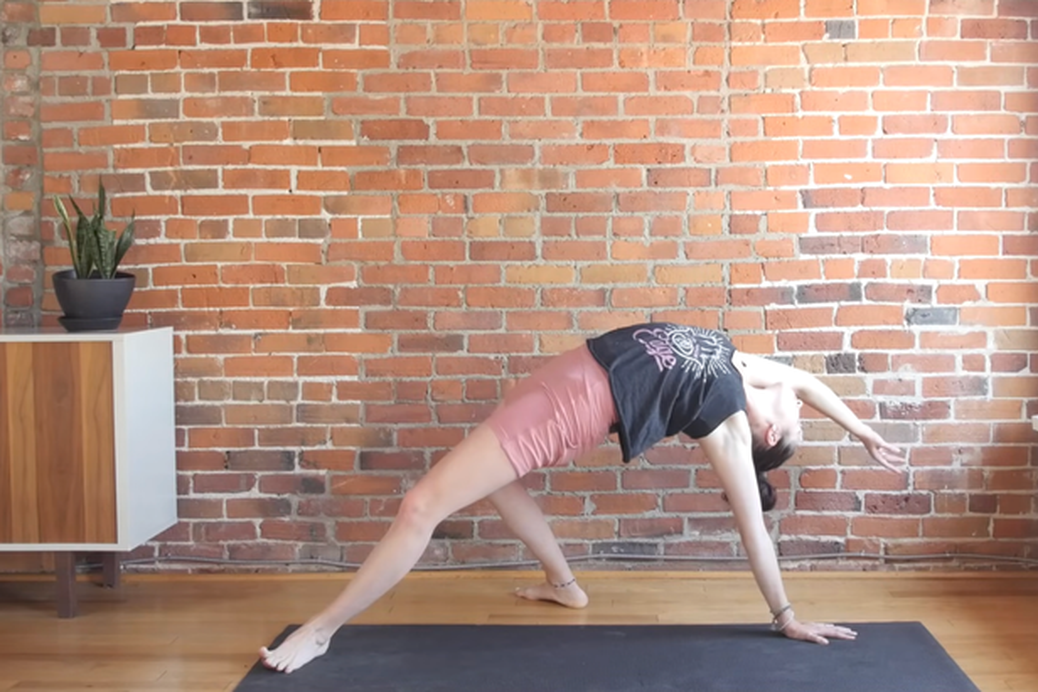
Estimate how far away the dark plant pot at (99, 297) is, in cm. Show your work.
Endpoints: (53, 284), (135, 284)
True size ≈ 28.6 cm
Apparent size = 135 − 53 = 82 px
Focal length ≈ 1000 px
Distance = focal length × true size ÷ apparent size = 1000 × 28.6 ÷ 82 = 348.8 cm
